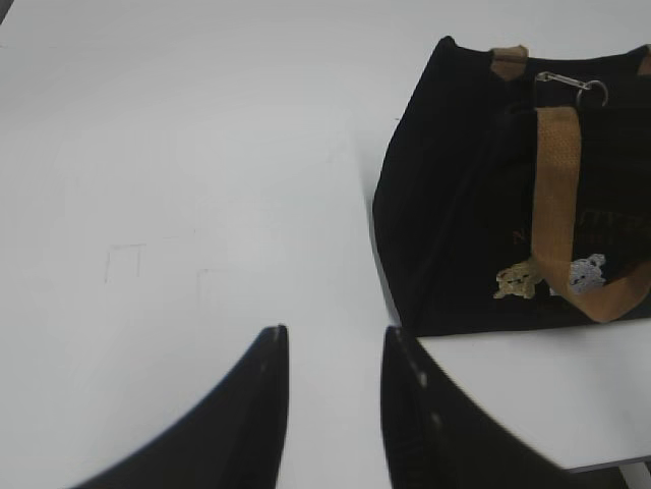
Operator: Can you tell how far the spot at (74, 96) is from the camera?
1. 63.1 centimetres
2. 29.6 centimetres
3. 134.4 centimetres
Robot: 1.
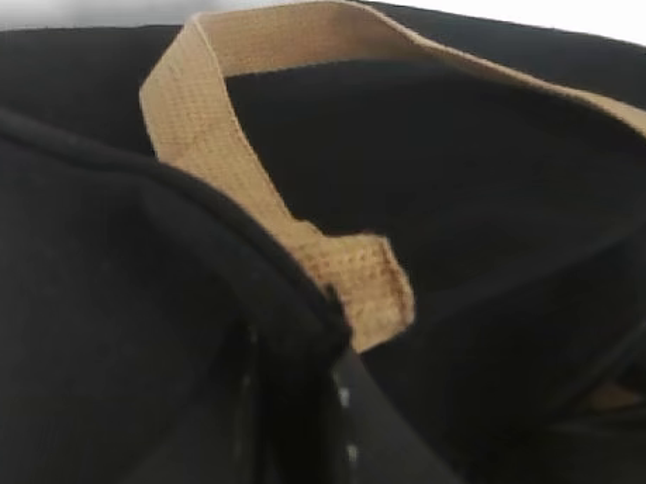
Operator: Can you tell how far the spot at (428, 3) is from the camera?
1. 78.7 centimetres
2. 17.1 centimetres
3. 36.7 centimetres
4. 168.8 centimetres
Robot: 3.
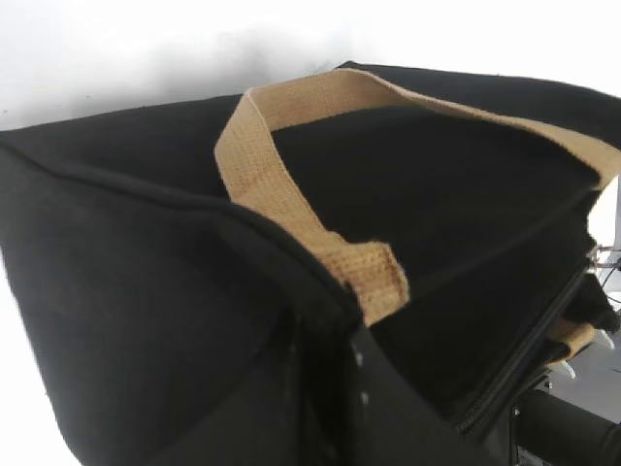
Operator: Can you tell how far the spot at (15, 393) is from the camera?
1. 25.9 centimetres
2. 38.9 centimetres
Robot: 1.
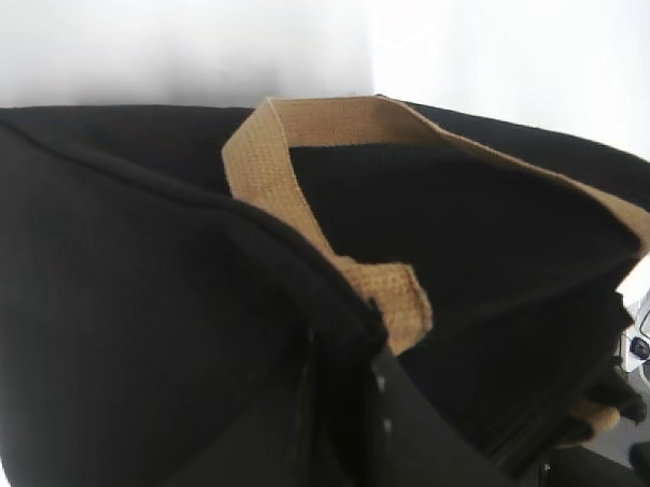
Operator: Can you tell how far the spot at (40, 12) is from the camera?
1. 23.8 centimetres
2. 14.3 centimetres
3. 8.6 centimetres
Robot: 1.
